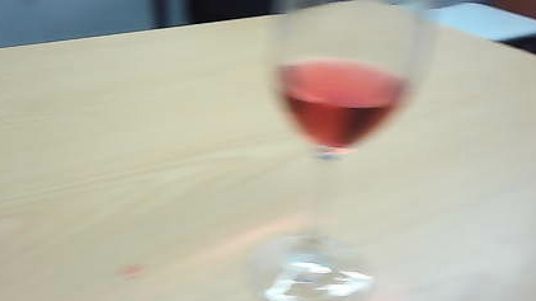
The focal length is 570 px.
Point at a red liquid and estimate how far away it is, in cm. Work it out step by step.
Pixel: (339, 99)
Edges: (287, 103), (396, 103)
Apparent size = 396 - 287 = 109 px
Actual size ≈ 5.2 cm
Depth = focal length * actual size / apparent size = 570 * 5.2 / 109 = 27.2 cm
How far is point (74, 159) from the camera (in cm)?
48.3
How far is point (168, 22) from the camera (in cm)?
198.9
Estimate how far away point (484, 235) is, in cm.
41.5
